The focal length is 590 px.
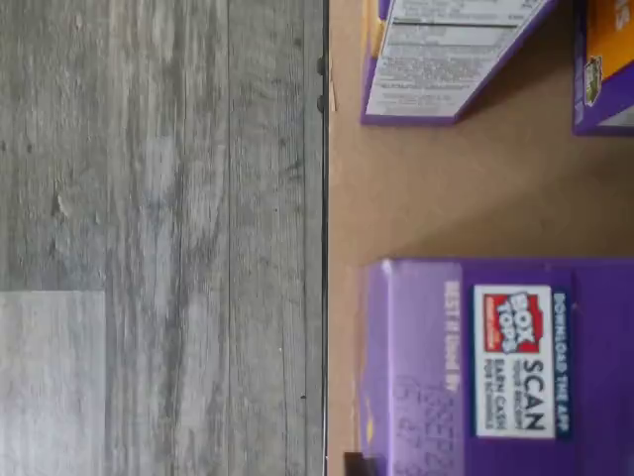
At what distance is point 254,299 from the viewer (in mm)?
370

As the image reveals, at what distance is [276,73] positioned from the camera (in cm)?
37.3

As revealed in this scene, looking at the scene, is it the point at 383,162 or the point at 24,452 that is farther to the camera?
the point at 24,452

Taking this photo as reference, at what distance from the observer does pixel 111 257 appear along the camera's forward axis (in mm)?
371

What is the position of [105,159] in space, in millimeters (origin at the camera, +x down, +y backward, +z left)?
(-56, -372, 136)

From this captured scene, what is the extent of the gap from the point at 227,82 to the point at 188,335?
0.159 metres

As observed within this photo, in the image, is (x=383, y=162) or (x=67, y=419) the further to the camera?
(x=67, y=419)

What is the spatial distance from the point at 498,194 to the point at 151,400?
0.238 m

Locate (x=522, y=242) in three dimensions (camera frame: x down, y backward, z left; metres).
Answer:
(-0.003, -0.300, -0.099)

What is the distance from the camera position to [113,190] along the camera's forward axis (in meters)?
0.372

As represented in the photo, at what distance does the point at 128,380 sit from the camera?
1.211ft

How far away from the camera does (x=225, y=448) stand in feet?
1.207

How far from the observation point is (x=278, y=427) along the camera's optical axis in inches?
14.49

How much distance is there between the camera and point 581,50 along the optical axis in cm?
28.9

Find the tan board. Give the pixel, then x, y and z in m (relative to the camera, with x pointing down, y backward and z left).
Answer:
(436, 188), at (-0.030, -0.301, -0.056)

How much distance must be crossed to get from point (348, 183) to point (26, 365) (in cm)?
23.2

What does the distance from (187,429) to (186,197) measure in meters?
0.143
